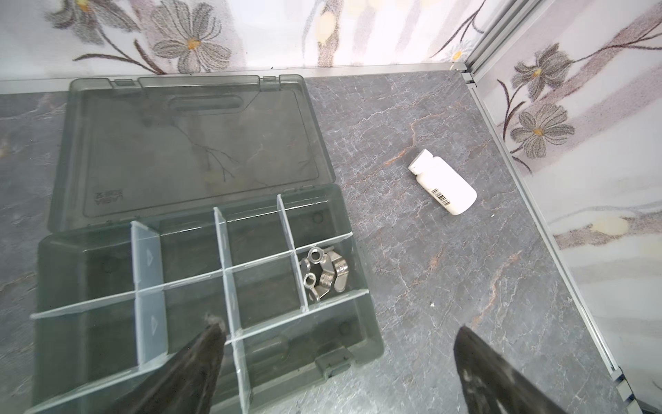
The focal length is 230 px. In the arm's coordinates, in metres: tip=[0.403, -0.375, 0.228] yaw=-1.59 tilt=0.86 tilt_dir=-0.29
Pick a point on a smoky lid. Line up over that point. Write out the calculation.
Smoky lid: at (193, 143)
Going straight down, the gripper lands at: (287, 308)
Gap right in the picture ≈ -0.138 m
Gap up in the picture ≈ 0.195 m
Picture right, in the arm's axes = (cos(yaw), sin(yaw)) = (cos(-1.59), sin(-1.59)) = (-0.019, -1.000)
Picture up, in the arm's axes = (-sin(yaw), cos(yaw)) = (1.000, -0.019)
Move = gap right · picture right + gap up · picture up = -0.138 · (-0.019, -1.000) + 0.195 · (1.000, -0.019) = (0.198, 0.134) m
New position = tip + move = (0.403, -0.375) + (0.198, 0.134) = (0.601, -0.241) m
Length of the move = √(0.198² + 0.134²) = 0.239 m
Already lined up (within 0.02 m)? 0.239 ≥ 0.02, so no
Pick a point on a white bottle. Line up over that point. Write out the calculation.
White bottle: at (443, 182)
Going straight down, the gripper lands at: (287, 308)
Gap right in the picture ≈ 0.221 m
Gap up in the picture ≈ 0.164 m
Picture right, in the arm's axes = (cos(yaw), sin(yaw)) = (cos(-1.59), sin(-1.59)) = (-0.019, -1.000)
Picture up, in the arm's axes = (-sin(yaw), cos(yaw)) = (1.000, -0.019)
Move = gap right · picture right + gap up · picture up = 0.221 · (-0.019, -1.000) + 0.164 · (1.000, -0.019) = (0.160, -0.224) m
New position = tip + move = (0.403, -0.375) + (0.160, -0.224) = (0.563, -0.599) m
Length of the move = √(0.160² + (-0.224)²) = 0.275 m
Already lined up (within 0.02 m)? 0.275 ≥ 0.02, so no
